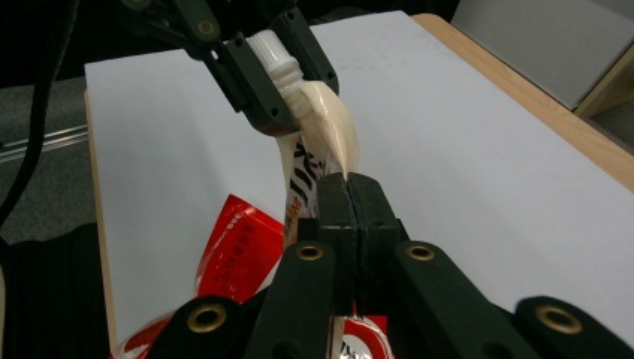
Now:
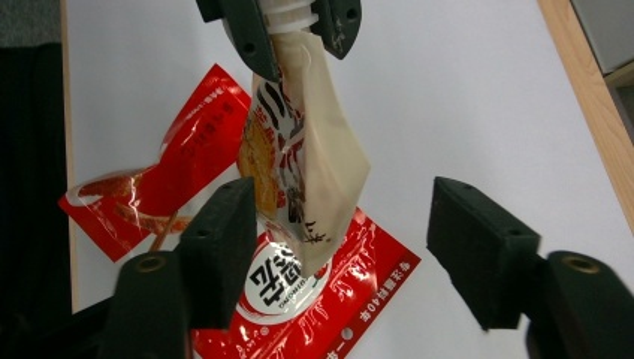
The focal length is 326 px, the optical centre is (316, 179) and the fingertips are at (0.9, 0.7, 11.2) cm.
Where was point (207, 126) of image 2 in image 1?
[234, 249]
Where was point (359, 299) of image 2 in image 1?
out of view
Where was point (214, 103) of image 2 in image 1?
[236, 228]
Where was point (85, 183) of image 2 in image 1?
[129, 337]
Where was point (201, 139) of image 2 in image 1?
[231, 263]
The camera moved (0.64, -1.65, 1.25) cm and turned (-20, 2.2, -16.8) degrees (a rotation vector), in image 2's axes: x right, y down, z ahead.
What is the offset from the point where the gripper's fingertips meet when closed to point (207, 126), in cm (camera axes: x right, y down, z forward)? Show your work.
Same point in image 1: (234, 249)
Lens distortion: small
Without the rotation = (234, 249) rotated by (20, -2.2, 16.8) degrees = (220, 107)
Shift in y = 107 - 126 = -19 px
Pixels from centre = 107 - 179 = -72 px
Depth = (focal length * move down - pixels from centre * move ahead) / shift = (326 * (-1.65) - (-72) * 1.25) / (-19) = (-537.9 - (-90)) / (-19) = -447.9 / (-19) = 23.6 cm
Right of the camera = (x - centre x) * depth / focal length = (207 - 316) * 23.6 / 326 = -7.9 cm
Down from the camera = (y - centre y) * depth / focal length = (126 - 179) * 23.6 / 326 = -3.8 cm
From the fingertips = (right, down, depth) - fingertips = (-7.9, -3.8, 23.6) - (0.9, 0.7, 11.2) = (-8.8, -4.5, 12.4) cm
If I closed now, would that point be between the fingertips? no
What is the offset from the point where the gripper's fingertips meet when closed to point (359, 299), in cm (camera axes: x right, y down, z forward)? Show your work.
Same point in image 1: out of view, so can't triangulate
Depth by eye: about 24.5 cm
Right of the camera = (x - centre x) * depth / focal length = (359 - 316) * 24.5 / 326 = 3.2 cm
Down from the camera = (y - centre y) * depth / focal length = (299 - 179) * 24.5 / 326 = 9.0 cm
From the fingertips = (right, down, depth) - fingertips = (3.2, 9.0, 24.5) - (0.9, 0.7, 11.2) = (2.3, 8.3, 13.3) cm
If I closed now, would that point be between the fingertips? no
